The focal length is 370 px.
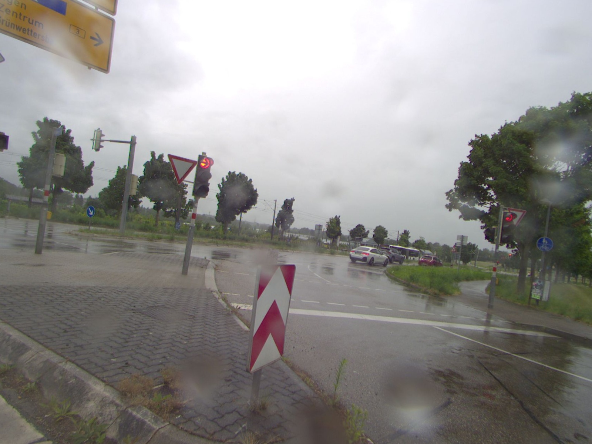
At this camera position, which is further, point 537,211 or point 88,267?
point 537,211

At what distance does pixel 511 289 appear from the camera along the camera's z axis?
19221mm

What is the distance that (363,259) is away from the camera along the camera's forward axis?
96.7ft

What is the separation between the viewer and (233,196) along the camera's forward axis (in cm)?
4949

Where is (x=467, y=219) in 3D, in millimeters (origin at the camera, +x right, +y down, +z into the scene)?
(9581, -128, 20476)

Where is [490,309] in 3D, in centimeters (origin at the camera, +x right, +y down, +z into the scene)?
(706, 306, 1324)

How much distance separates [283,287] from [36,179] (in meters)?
36.2

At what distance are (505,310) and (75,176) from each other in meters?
39.2

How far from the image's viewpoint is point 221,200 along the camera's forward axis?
5061 centimetres

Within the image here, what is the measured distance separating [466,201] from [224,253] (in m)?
13.9

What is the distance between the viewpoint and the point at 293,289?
1097cm

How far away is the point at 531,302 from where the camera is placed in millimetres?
16234

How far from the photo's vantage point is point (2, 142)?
23.8ft

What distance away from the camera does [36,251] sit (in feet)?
36.1

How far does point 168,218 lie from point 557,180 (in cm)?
5577

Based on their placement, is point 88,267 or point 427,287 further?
point 427,287

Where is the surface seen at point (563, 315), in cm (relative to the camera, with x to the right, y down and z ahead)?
(1035, 347, 1411)

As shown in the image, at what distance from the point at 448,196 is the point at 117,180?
164ft

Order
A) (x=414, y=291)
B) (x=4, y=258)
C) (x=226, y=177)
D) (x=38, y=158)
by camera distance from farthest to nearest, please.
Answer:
(x=226, y=177), (x=38, y=158), (x=414, y=291), (x=4, y=258)

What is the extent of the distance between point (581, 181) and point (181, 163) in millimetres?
16576

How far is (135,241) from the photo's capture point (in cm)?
1961

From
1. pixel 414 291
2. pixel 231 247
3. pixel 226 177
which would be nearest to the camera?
pixel 414 291

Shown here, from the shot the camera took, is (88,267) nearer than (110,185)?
Yes
